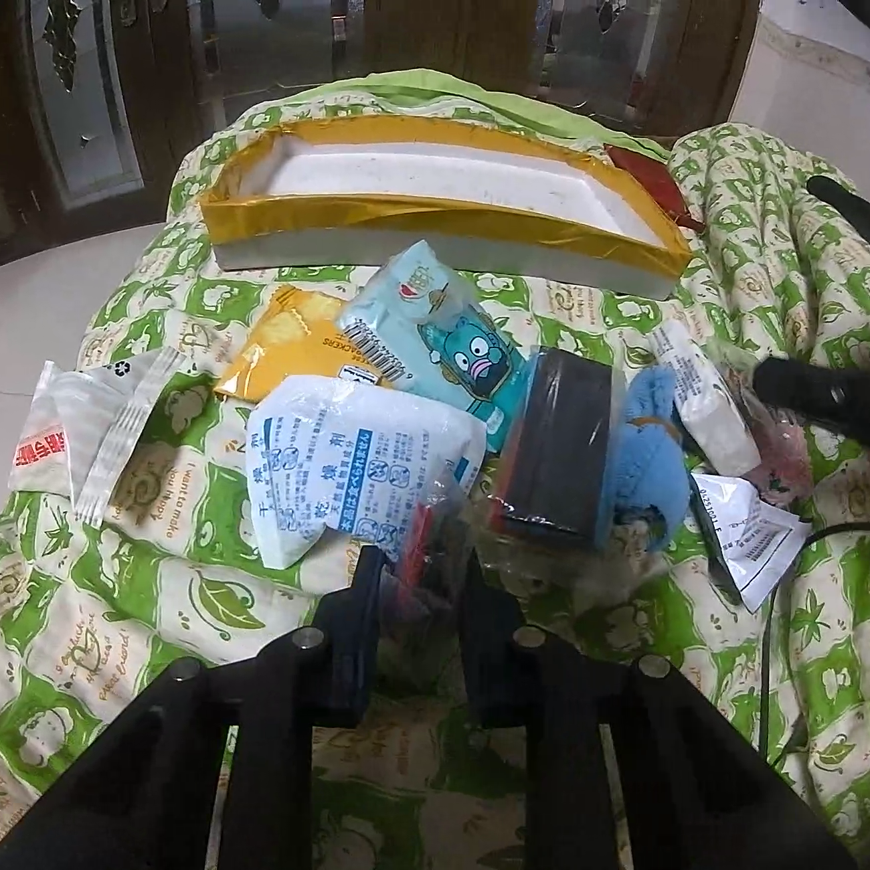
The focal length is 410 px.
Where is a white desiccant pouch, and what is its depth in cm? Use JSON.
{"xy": [347, 462], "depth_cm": 11.5}
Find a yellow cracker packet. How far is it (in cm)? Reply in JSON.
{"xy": [294, 349], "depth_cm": 14.7}
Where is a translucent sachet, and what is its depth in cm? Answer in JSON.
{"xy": [79, 429], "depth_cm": 10.8}
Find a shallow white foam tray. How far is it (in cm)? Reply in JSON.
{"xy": [443, 181], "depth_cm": 27.7}
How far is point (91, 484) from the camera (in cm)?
10.7
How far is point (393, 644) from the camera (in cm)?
10.8
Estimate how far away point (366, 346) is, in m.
0.13
